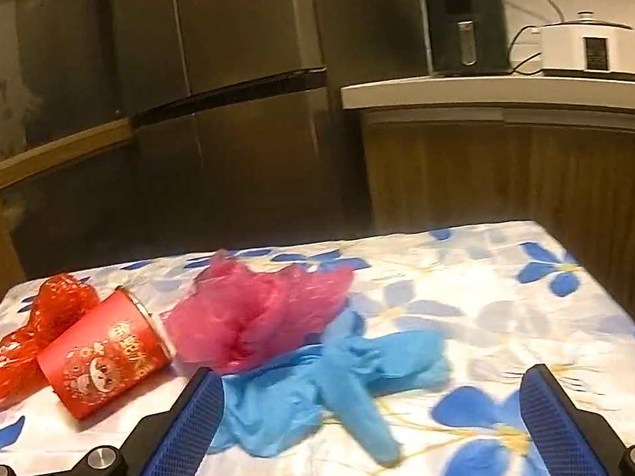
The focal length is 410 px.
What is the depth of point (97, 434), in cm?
20.5
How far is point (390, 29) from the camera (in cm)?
99.8
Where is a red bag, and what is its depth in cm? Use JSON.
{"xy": [63, 299], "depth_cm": 23.1}
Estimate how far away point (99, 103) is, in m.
1.054
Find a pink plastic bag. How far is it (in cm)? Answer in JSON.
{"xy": [237, 317], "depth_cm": 21.3}
